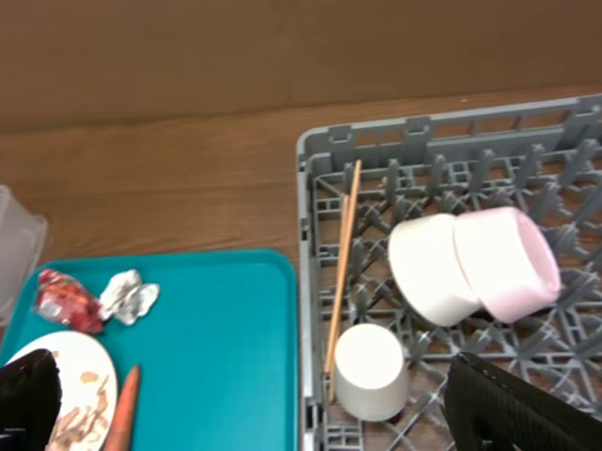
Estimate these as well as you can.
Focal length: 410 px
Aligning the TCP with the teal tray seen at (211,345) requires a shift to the left.
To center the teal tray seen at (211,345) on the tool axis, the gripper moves 5.2 cm left and 27.9 cm down.
